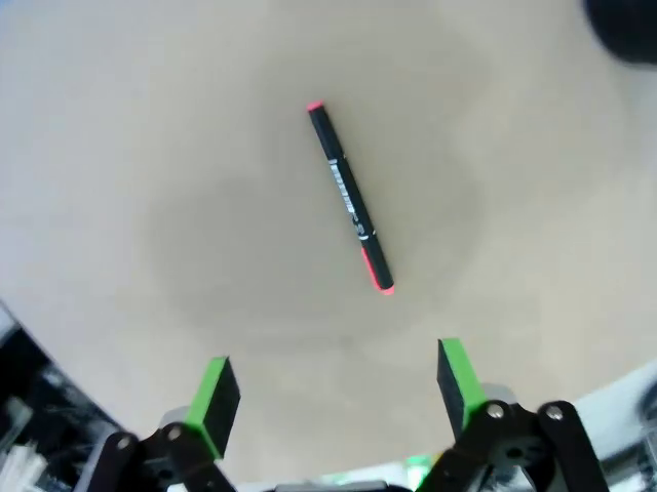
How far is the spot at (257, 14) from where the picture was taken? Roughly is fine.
The spot at (257, 14) sits about 0.17 m away.

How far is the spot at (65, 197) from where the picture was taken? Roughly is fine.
The spot at (65, 197) sits about 0.24 m away.

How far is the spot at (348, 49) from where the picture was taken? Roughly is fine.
The spot at (348, 49) sits about 0.18 m away.

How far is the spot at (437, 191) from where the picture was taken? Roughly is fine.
The spot at (437, 191) sits about 0.22 m away.

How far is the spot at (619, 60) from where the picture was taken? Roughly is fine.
The spot at (619, 60) sits about 0.16 m away.

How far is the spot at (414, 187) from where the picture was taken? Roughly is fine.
The spot at (414, 187) sits about 0.22 m away.

